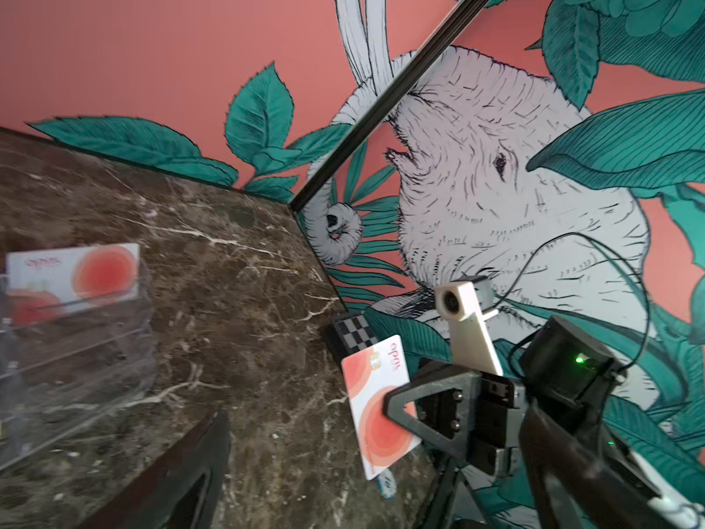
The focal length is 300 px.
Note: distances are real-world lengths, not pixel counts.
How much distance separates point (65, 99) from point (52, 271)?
0.338 m

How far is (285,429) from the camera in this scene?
441 millimetres

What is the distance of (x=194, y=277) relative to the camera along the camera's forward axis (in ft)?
1.584

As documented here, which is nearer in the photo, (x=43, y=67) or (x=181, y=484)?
(x=181, y=484)

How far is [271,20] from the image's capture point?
501 millimetres

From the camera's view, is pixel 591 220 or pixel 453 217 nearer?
pixel 591 220

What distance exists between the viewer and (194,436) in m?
0.085

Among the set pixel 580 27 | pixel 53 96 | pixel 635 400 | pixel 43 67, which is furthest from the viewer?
pixel 580 27

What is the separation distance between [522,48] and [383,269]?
56.1 centimetres

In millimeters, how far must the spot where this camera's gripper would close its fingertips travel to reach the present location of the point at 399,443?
162

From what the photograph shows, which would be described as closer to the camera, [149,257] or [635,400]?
[149,257]

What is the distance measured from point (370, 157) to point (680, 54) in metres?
0.628

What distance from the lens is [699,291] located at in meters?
0.472

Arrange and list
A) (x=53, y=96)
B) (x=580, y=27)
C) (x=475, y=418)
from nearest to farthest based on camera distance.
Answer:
(x=475, y=418)
(x=53, y=96)
(x=580, y=27)

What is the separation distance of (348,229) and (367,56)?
39.5 centimetres

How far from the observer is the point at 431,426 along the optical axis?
0.841 ft

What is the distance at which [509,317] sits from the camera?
0.627m

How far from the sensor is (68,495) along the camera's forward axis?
0.268 m

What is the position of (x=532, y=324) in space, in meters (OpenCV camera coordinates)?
(0.381, 0.118, 0.604)

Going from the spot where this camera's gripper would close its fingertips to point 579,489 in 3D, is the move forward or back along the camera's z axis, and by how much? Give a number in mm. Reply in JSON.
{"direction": "back", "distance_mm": 28}

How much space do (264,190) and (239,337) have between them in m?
0.449

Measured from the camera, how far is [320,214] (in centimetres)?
89.0

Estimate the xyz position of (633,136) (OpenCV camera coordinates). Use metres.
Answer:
(0.524, -0.222, 0.512)

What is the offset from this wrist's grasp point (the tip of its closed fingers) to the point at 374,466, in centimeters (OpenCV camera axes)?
(1.1, 9.0, 12.5)

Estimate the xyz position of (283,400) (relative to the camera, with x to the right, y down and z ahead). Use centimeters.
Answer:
(-10.3, 19.3, 46.8)

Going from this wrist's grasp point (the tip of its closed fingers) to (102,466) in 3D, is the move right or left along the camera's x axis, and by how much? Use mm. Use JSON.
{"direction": "left", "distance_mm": 232}

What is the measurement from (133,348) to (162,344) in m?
0.032
